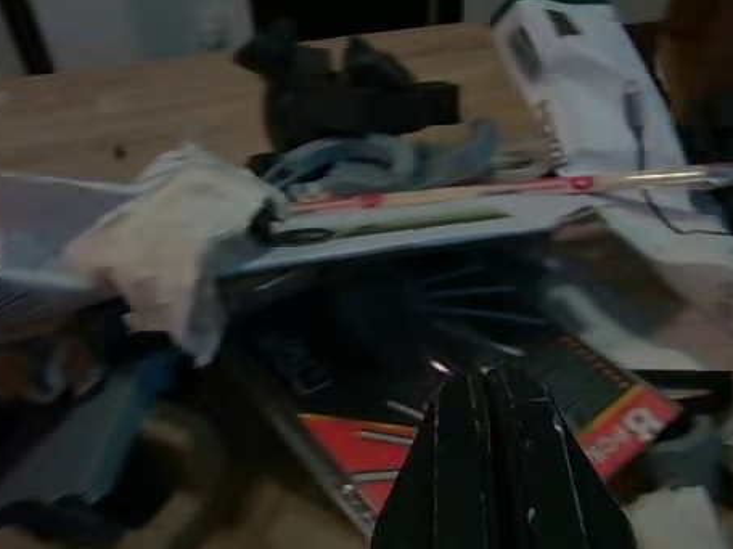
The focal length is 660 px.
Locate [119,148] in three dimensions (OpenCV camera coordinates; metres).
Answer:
(-0.156, -0.080, 0.440)

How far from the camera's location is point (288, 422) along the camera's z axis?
19.9cm

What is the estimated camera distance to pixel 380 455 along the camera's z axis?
189 millimetres

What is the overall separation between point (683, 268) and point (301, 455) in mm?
147

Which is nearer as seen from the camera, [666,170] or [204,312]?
[204,312]

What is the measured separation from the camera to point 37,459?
0.623ft

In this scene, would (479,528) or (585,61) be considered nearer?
(479,528)

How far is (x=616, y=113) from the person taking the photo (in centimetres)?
27.3

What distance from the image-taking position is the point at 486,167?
0.286 m

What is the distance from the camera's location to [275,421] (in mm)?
200

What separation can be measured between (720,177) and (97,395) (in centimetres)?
24.1

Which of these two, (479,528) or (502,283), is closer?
(479,528)

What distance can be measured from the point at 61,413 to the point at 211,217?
0.073 metres

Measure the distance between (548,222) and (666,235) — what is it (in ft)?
0.165

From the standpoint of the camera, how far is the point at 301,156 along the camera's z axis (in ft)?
0.963

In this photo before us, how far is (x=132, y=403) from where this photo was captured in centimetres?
19.8

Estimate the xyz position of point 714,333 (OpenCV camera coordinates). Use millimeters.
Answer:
(125, 21, 228)

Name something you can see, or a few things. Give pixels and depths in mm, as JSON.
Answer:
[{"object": "red-and-black packet", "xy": [600, 394], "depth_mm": 204}]
